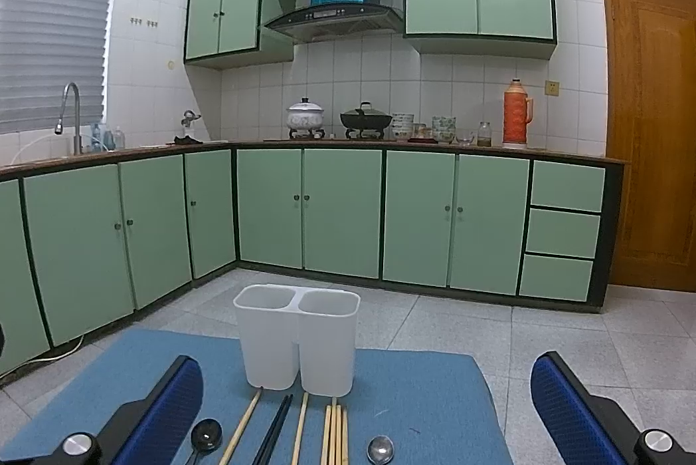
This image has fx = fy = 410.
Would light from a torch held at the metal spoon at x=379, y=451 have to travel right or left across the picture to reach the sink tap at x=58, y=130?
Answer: left
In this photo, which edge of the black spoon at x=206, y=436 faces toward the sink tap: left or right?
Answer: left
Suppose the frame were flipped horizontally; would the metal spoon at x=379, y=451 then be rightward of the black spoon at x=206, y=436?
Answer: no
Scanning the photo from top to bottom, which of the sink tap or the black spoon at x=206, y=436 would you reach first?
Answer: the sink tap
